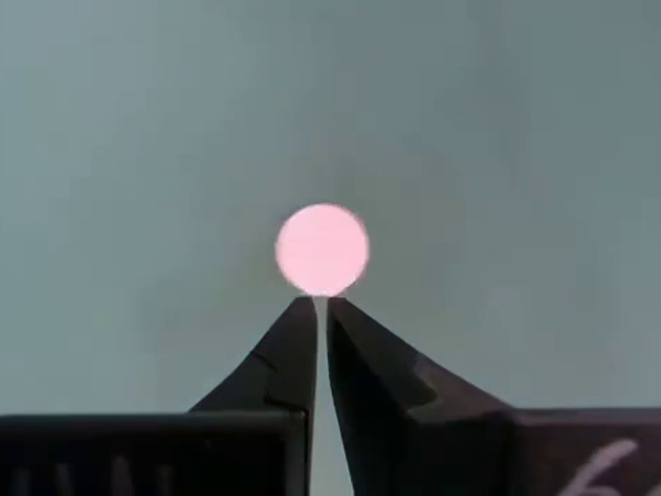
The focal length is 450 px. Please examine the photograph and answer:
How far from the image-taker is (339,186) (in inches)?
7.45

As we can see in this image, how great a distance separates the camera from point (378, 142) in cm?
19.1

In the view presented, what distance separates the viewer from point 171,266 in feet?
0.605

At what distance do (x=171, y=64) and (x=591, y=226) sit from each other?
190 mm

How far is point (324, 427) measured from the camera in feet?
0.615

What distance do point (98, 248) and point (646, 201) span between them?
0.231 meters

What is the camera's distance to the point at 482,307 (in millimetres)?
192

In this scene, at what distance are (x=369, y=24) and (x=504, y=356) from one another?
0.494 ft

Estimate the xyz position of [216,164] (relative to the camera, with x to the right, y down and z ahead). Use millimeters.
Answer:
(-48, -35, 186)

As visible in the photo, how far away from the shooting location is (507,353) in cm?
19.3

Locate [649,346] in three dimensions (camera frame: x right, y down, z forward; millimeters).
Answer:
(131, 41, 197)

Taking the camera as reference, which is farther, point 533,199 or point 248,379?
point 533,199

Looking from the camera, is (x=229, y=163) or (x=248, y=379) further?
(x=229, y=163)

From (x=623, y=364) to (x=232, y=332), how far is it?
163 mm

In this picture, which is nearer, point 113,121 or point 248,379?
point 248,379

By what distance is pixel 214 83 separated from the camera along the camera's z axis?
187mm

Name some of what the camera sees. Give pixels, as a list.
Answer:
- cap (322, 248)

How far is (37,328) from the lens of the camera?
0.180 meters
